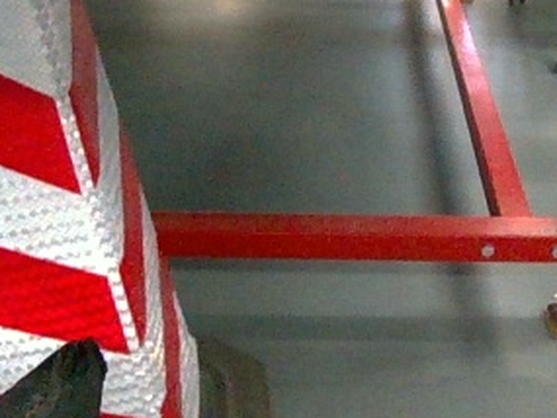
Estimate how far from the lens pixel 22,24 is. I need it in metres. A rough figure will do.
It's 0.48 metres away.
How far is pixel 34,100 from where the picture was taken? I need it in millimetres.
I'd say 494 millimetres.
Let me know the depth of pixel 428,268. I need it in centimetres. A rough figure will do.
Close to 105 centimetres.
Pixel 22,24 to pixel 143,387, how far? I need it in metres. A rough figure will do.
Around 0.28 metres.
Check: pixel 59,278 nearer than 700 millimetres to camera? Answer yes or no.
yes
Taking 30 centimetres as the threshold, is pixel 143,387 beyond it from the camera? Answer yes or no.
yes
